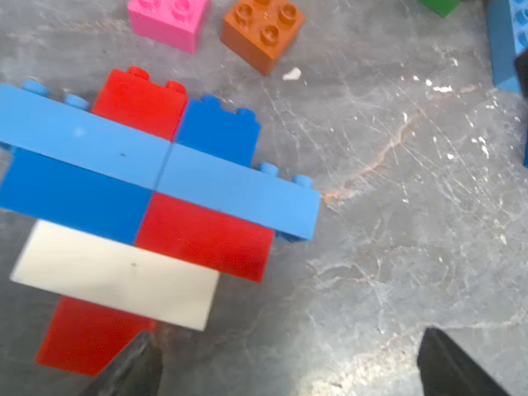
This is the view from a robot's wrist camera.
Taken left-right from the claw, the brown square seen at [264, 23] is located 1.1 centimetres left.
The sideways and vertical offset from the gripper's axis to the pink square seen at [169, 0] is 5.6 centimetres left and 7.3 centimetres up.
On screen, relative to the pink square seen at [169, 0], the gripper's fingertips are lower.
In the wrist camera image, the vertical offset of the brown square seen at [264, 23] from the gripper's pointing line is 6.3 centimetres up.
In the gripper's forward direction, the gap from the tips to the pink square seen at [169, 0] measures 11.3 centimetres.
